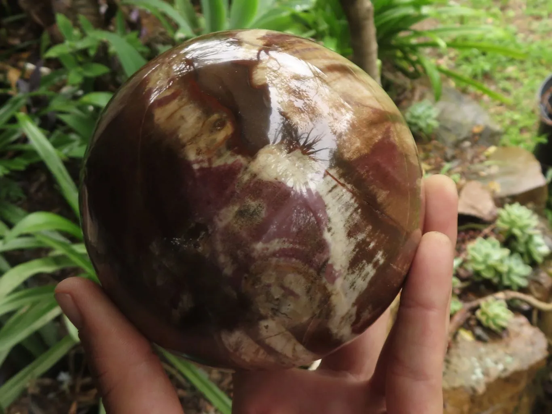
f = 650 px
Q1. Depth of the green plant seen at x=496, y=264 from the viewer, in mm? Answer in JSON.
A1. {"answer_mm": 847}

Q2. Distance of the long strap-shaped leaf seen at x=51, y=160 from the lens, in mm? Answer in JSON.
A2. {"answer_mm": 812}

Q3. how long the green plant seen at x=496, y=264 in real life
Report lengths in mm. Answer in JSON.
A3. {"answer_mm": 91}

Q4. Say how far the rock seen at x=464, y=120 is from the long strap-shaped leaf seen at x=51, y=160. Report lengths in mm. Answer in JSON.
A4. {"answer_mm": 652}

